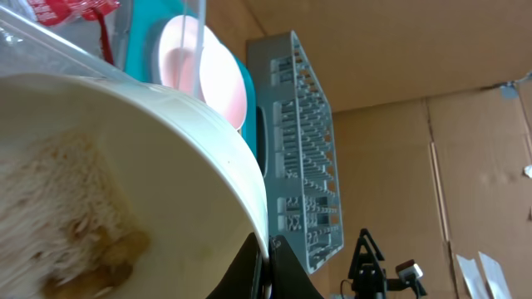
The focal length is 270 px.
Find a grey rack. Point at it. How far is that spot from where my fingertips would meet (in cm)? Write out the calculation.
Where the fingertips would meet: at (264, 245), depth: about 9.5 cm
Grey rack: at (294, 116), depth: about 52.6 cm
Forward = object depth - fingertip depth = 52.6 - 9.5 = 43.1 cm
Right of the fingertips: about 5.5 cm
Down from the fingertips: about -9.9 cm
Total distance = sqrt(forward^2 + right^2 + down^2) = sqrt(43.1^2 + 5.5^2 + (-9.9)^2) = 44.6 cm
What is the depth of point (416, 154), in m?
1.070
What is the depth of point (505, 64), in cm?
87.6
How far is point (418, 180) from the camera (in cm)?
104.7
